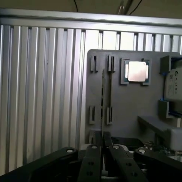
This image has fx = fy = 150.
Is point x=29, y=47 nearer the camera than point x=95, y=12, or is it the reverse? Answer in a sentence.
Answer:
It's point x=29, y=47.
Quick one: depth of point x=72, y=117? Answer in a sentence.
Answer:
I'd estimate 13.2 in.
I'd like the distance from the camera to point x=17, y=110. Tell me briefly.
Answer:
Maybe 13.0 in.
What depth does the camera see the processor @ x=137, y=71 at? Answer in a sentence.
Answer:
It's 12.4 in away.
